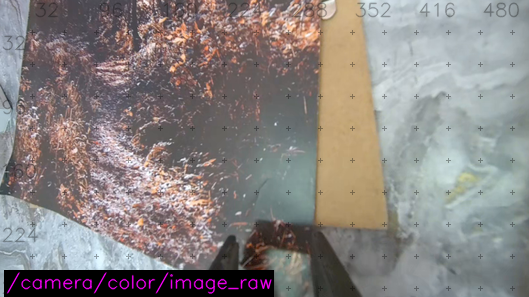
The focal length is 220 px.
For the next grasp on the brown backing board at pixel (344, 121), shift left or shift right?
right
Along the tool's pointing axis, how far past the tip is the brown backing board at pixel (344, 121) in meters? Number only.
0.019
